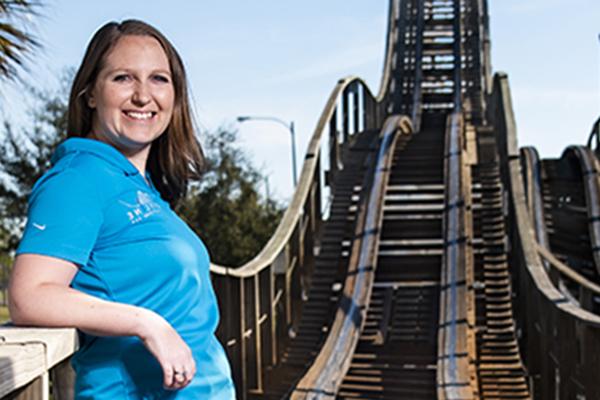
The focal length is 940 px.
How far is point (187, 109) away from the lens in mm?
1872

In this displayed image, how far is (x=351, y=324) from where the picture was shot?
9336 mm

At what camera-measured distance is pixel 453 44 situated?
22.2m

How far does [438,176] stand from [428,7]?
12.6m

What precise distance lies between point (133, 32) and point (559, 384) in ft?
20.0

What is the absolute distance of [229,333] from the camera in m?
7.57

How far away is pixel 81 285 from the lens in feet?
4.89

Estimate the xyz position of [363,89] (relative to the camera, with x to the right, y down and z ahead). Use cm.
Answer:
(112, -195, 1661)

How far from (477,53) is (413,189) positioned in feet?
36.7

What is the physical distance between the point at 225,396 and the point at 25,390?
0.51 meters

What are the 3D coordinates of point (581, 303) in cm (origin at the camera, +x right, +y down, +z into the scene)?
(316, 116, 1055)

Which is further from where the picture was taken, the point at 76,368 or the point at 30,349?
the point at 76,368

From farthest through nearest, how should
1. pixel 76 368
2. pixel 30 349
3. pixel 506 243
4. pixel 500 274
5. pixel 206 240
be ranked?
pixel 206 240 > pixel 506 243 > pixel 500 274 > pixel 76 368 > pixel 30 349

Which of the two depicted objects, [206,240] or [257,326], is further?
[206,240]

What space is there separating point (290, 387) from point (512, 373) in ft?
6.97

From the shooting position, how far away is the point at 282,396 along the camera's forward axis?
8.97 metres

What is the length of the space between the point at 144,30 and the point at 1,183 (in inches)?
828

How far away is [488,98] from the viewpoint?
18.7m

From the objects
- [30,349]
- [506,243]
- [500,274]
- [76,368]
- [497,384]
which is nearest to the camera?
[30,349]

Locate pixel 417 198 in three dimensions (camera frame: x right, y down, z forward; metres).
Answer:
(1.46, -0.02, 11.68)

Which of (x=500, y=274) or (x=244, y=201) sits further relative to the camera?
(x=244, y=201)

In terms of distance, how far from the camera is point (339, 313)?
9.53 m

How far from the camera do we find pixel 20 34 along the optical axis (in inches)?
225
